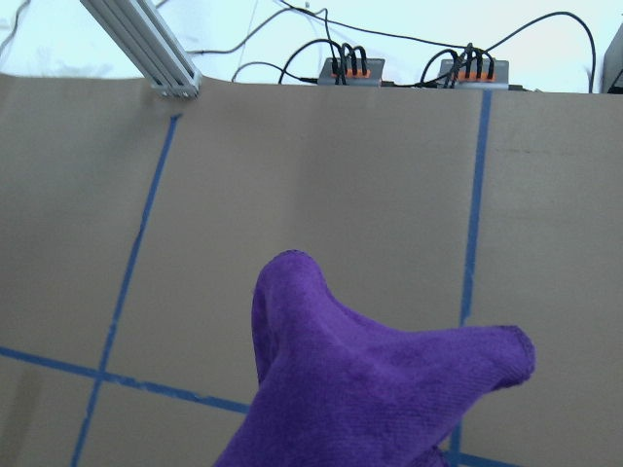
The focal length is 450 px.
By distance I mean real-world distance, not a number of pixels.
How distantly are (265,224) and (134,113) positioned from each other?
0.272 meters

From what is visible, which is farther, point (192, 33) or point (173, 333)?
point (192, 33)

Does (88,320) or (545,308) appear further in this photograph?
(88,320)

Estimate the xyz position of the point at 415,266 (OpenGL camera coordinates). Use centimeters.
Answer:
(11.0, -3.7, -48.3)

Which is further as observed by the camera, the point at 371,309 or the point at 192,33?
the point at 192,33

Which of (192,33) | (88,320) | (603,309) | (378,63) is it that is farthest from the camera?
(192,33)

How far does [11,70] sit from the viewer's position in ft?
2.898

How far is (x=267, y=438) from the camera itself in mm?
130

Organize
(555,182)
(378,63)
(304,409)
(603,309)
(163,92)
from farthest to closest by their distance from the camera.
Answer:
(378,63)
(163,92)
(555,182)
(603,309)
(304,409)

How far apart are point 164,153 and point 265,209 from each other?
172 mm

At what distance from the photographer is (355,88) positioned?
571 mm

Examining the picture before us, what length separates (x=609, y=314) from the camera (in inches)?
16.83

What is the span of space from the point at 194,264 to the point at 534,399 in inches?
15.33

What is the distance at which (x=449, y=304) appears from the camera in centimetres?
46.3

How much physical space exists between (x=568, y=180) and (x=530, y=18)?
321 mm

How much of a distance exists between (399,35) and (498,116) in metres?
0.268

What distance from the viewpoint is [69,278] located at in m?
0.576

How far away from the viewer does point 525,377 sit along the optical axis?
147mm

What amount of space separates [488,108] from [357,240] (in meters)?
0.217

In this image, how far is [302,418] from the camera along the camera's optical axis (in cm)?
12.7

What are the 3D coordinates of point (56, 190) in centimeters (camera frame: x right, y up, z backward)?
(-35.7, 5.8, -62.7)

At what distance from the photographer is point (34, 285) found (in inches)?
23.03

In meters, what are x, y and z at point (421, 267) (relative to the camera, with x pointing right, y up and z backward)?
(0.116, -0.037, -0.482)
